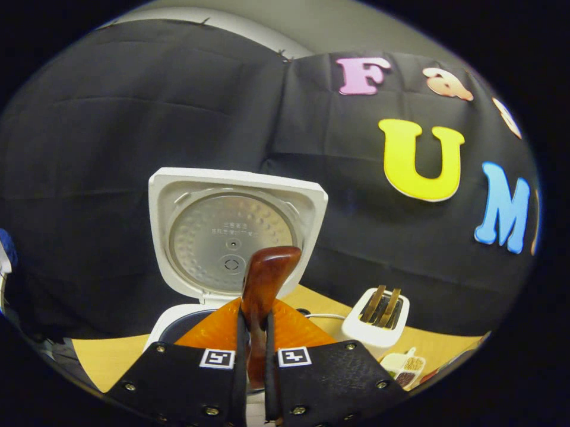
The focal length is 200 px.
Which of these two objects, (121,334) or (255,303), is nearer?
(255,303)

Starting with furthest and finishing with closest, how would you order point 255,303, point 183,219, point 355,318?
point 355,318 → point 183,219 → point 255,303

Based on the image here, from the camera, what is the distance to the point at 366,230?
741mm

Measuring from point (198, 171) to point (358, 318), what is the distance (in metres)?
0.397

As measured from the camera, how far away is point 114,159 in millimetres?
520

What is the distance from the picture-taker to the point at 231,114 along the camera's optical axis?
0.843 m

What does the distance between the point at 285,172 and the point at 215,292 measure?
827 mm

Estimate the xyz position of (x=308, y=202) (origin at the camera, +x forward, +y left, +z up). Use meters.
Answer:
(0.251, -0.031, 0.016)

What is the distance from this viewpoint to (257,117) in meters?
0.980

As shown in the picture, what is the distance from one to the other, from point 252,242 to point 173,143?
2.409 ft

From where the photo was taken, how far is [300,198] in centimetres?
24.8

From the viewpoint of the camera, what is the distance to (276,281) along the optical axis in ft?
0.330

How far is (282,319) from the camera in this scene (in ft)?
0.344

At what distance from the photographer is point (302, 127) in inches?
35.82

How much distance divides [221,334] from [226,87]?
1.112 m

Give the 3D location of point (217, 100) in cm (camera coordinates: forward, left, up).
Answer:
(75.5, 31.0, 64.9)

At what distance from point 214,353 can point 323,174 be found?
86.5cm

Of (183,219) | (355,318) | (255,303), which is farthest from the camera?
(355,318)

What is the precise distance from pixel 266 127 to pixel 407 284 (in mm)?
1177

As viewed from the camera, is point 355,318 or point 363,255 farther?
point 363,255

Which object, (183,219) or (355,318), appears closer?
(183,219)

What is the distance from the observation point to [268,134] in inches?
41.41

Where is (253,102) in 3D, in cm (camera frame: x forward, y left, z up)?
(93.7, 15.2, 73.8)
